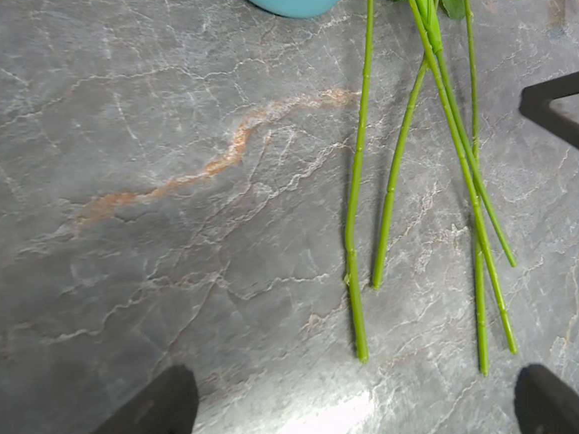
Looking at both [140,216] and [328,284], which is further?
[328,284]

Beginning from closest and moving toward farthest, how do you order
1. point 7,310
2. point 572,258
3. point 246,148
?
point 7,310, point 246,148, point 572,258

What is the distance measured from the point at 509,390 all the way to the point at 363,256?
0.150 metres

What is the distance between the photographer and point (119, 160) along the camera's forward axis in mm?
165

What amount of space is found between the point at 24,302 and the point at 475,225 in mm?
254

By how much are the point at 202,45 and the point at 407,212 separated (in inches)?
6.13

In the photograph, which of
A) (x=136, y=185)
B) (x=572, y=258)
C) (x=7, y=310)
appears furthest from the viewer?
(x=572, y=258)

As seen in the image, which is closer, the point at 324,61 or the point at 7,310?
the point at 7,310

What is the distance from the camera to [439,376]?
0.207 metres

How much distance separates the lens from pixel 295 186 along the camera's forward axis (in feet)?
0.634

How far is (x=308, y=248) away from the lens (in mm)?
190

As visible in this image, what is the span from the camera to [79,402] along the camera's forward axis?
14.7cm

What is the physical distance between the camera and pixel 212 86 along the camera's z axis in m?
0.186

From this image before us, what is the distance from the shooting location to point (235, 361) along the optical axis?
0.551 feet

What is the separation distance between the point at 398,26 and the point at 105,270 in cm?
24.8

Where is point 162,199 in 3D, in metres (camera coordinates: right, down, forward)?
(-0.056, -0.008, 0.169)

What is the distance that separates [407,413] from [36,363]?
6.93 inches

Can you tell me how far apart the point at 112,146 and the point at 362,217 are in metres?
0.134

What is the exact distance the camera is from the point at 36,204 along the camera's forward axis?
0.153 metres

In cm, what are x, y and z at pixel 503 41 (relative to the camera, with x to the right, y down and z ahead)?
(22.4, -17.3, 30.8)

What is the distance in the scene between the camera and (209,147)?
18.0cm

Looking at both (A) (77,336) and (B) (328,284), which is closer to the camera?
(A) (77,336)

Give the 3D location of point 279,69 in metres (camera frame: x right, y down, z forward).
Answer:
(-0.005, -0.084, 0.203)
